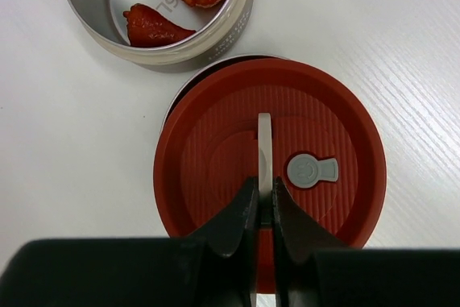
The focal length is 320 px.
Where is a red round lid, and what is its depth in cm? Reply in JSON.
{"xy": [206, 154], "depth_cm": 15.9}
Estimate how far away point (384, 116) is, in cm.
22.4
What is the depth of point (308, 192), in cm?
15.1
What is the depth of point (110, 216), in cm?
23.5
